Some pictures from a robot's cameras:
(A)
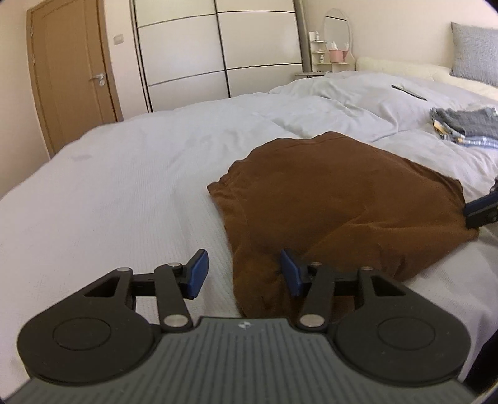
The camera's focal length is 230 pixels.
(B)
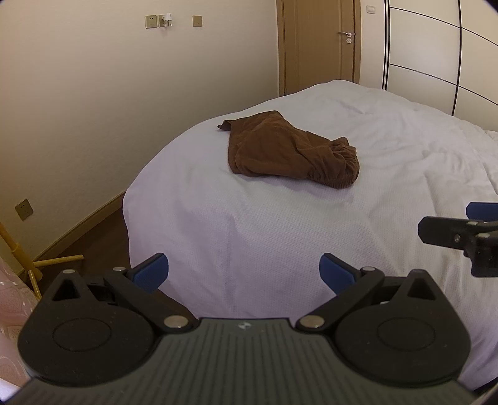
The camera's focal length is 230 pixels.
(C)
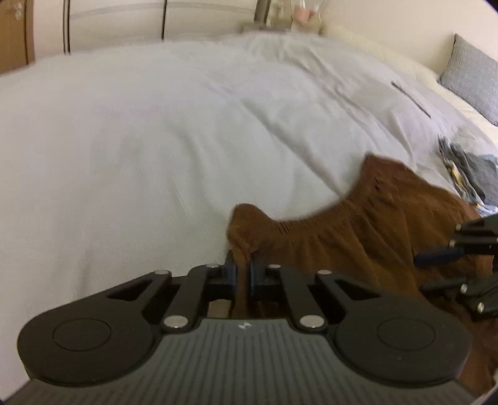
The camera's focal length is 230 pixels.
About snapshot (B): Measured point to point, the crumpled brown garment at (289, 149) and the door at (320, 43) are 2335 mm apart.
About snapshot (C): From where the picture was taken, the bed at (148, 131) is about 252 mm away.
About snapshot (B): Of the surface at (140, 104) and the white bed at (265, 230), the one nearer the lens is the white bed at (265, 230).
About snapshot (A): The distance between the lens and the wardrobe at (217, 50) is 1885 mm.
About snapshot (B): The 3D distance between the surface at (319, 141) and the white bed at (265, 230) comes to 217 mm.
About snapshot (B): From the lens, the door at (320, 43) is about 1939 mm away.
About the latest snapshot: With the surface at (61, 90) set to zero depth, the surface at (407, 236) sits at -94 mm.
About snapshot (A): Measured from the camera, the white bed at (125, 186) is 337 mm away.
